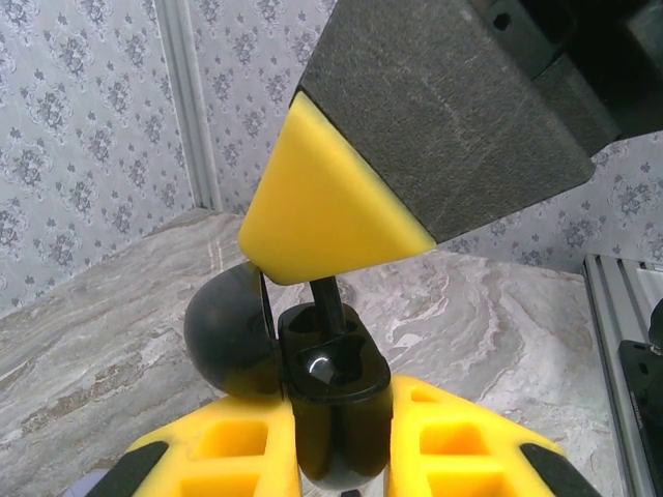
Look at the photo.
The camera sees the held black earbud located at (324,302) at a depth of 3 inches.
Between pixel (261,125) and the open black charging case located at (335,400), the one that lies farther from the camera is pixel (261,125).
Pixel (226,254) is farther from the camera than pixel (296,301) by 5 inches.
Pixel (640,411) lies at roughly 15 inches from the camera.
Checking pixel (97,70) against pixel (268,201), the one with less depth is pixel (268,201).
